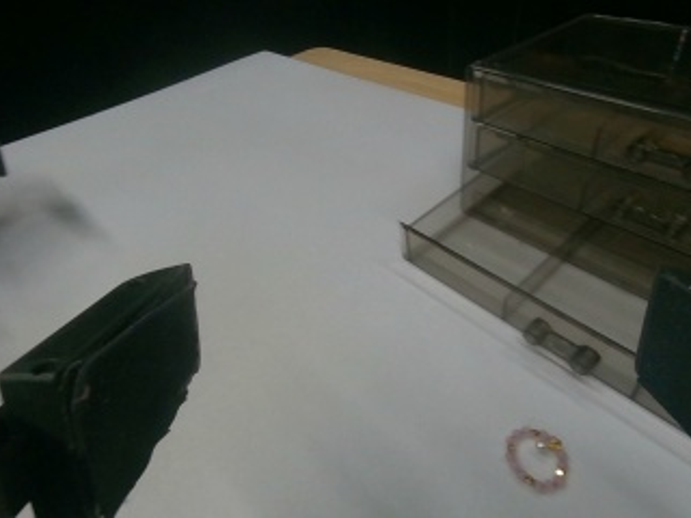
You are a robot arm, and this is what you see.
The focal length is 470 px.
Point (160, 337) sits 0.076 metres from the camera.
Point (264, 108) appears at a camera distance of 0.518 metres.
Going straight from point (31, 203) to point (115, 35) covers 0.332 metres.
Between point (115, 35) and point (519, 396), the one that comes first in depth is point (519, 396).
Relative to the camera, point (679, 165) sits at a depth of 0.204 metres.
Seen from the camera, point (31, 203) lies at a depth of 0.421 metres.
The distance between the lens and point (486, 139) is 0.285 metres.
